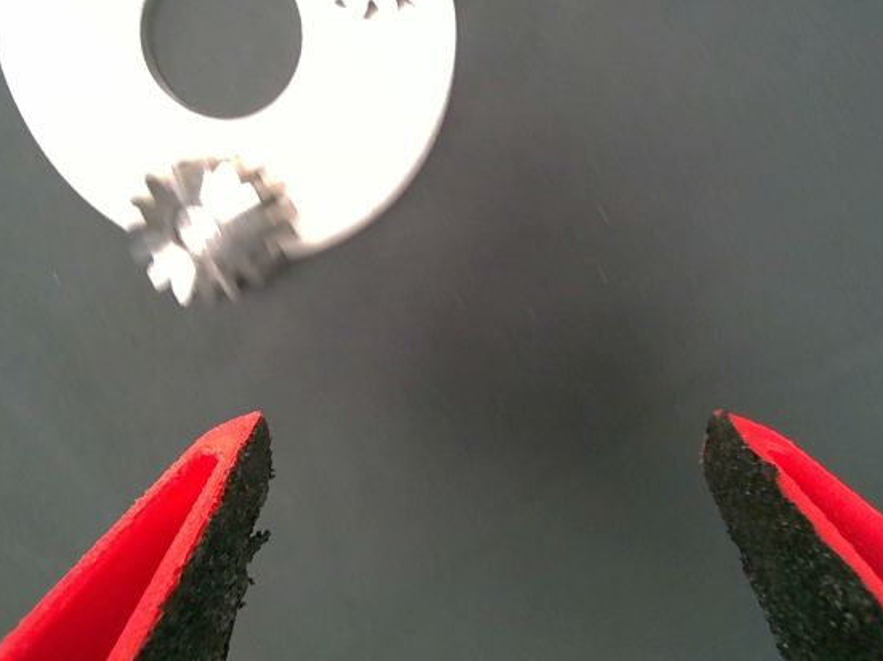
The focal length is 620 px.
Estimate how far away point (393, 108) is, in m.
0.188
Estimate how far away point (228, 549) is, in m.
0.077
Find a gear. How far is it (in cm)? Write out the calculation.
Position in the image: (210, 240)
Endpoints: (130, 232), (292, 232)
Apparent size = 292 − 130 = 162 px
Real size ≈ 4.7 cm
Depth = focal length × real size / apparent size = 620 × 4.7 / 162 = 18.0 cm
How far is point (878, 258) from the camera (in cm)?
20.5
